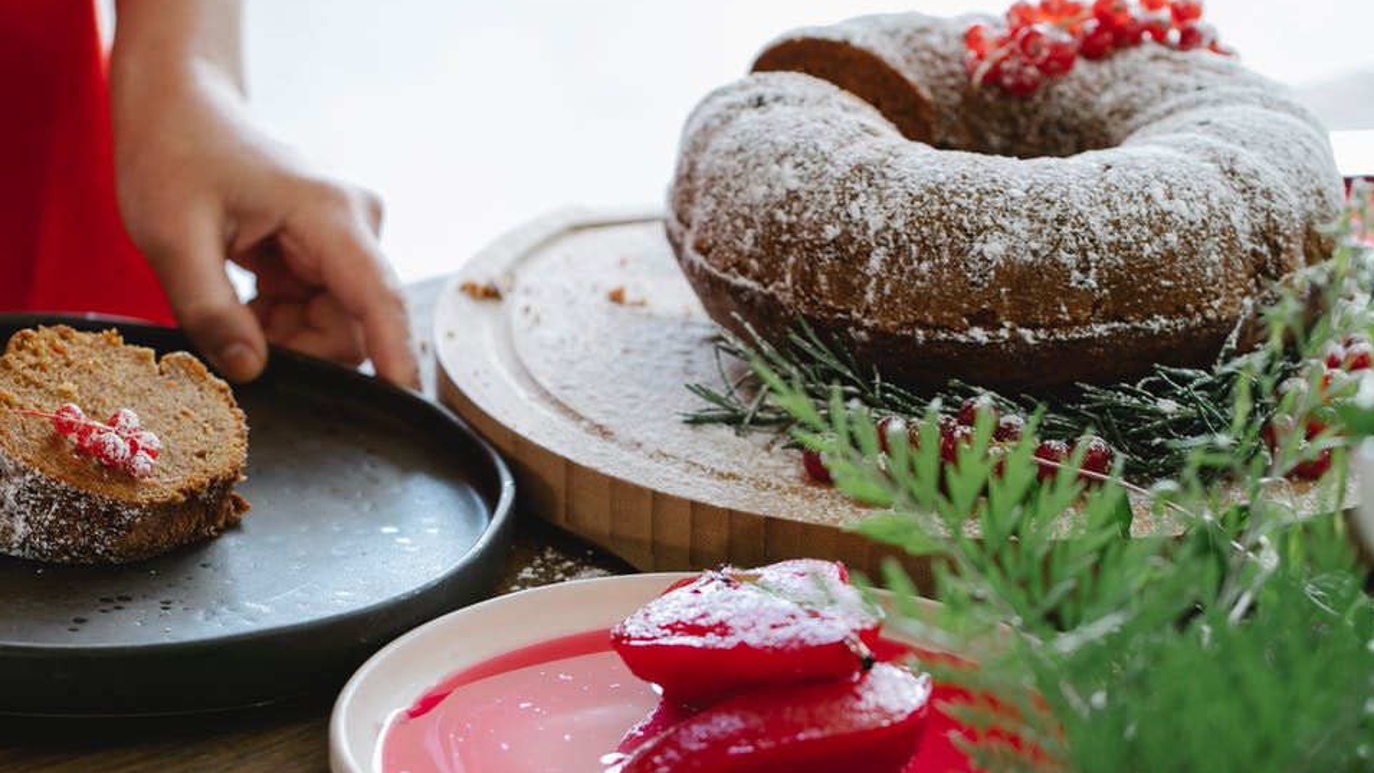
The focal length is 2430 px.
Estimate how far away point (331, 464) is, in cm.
87.6
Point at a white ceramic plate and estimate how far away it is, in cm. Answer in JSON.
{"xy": [471, 649], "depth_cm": 72.7}
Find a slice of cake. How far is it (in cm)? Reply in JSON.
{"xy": [91, 451], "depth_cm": 80.5}
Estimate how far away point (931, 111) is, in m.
1.044
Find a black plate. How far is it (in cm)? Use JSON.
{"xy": [160, 619], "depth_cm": 75.5}
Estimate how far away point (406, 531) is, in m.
0.824
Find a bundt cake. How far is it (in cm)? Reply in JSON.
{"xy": [993, 202], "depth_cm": 88.4}
